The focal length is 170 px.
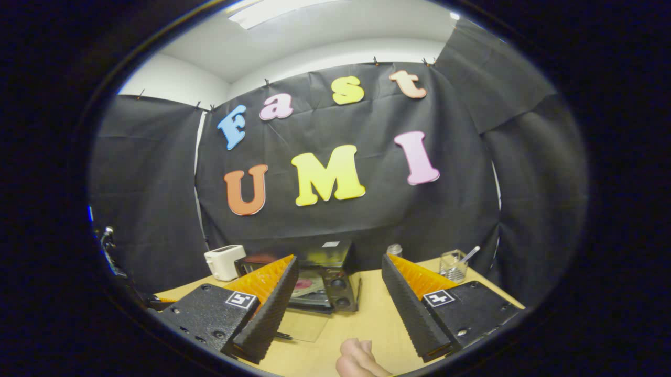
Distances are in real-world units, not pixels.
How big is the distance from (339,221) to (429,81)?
1175 mm

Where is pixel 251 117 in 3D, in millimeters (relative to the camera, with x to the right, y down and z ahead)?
(-561, -562, 907)

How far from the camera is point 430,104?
757 mm

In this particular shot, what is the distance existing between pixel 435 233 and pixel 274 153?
3.210ft

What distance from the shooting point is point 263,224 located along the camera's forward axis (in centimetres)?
84.2

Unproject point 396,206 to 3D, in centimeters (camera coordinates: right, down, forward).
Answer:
(28.5, 7.8, 76.3)

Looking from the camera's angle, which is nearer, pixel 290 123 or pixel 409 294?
pixel 409 294

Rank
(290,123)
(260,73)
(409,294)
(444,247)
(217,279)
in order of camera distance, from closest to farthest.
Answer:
(409,294)
(217,279)
(444,247)
(290,123)
(260,73)

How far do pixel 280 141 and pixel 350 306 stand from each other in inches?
36.34

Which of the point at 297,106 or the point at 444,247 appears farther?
the point at 297,106

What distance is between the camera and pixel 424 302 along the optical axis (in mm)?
62

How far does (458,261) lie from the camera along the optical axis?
1.224 feet

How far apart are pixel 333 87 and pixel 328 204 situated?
0.843 metres

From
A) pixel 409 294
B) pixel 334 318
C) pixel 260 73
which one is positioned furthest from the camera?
pixel 260 73

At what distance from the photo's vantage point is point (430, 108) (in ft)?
2.477

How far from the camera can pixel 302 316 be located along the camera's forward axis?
34.2 centimetres

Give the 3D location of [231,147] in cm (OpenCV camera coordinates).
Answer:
(-67.2, -32.2, 90.0)

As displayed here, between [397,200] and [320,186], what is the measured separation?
38.6 centimetres

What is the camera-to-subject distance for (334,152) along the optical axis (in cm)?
85.3

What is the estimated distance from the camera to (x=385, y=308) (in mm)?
345

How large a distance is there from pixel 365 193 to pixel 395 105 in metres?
0.611

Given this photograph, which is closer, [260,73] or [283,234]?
[283,234]

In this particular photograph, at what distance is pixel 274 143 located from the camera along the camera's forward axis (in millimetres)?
884
